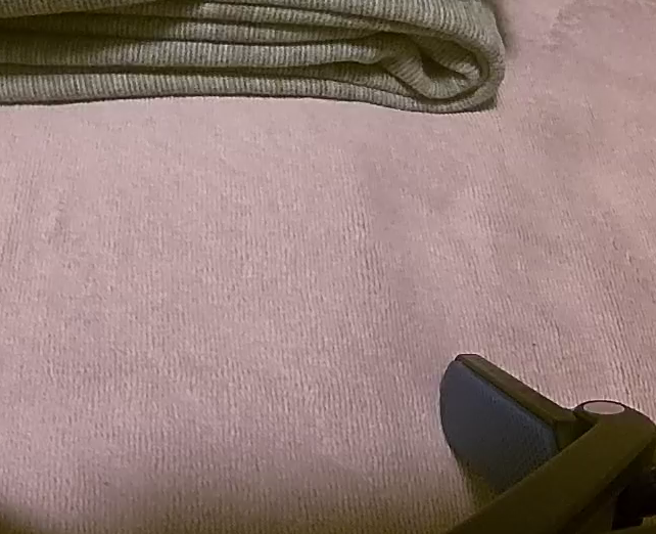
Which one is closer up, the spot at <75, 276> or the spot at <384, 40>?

The spot at <75, 276>.

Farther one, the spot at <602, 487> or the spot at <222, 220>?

The spot at <222, 220>.

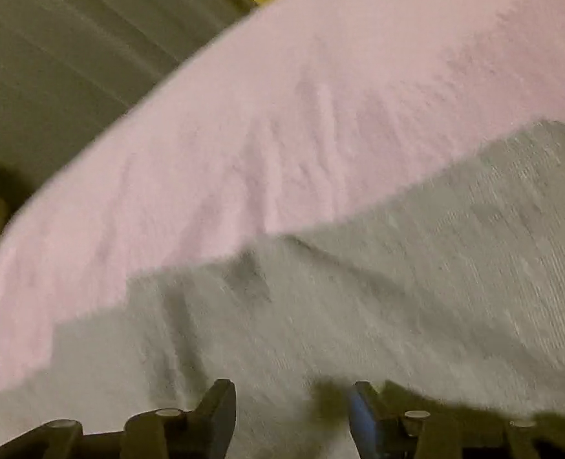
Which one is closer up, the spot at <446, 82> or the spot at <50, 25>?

The spot at <446, 82>.

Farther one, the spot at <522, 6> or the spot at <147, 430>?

The spot at <522, 6>.

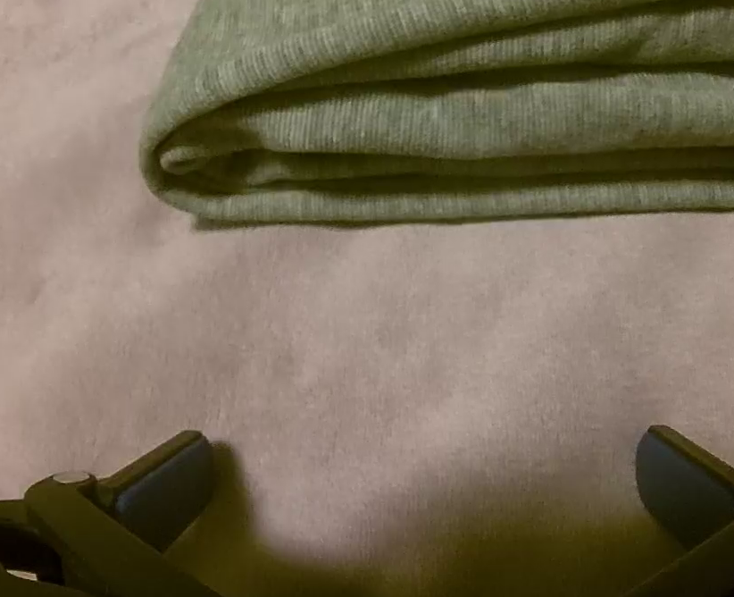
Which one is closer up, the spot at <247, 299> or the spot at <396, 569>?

The spot at <396, 569>.

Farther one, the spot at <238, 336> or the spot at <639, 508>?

The spot at <238, 336>.

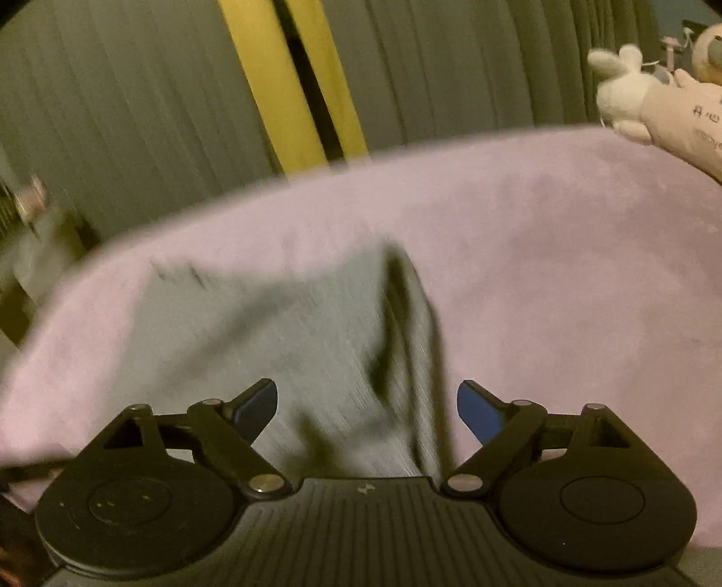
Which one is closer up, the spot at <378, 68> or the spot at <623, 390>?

The spot at <623, 390>.

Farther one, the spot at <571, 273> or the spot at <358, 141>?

The spot at <358, 141>.

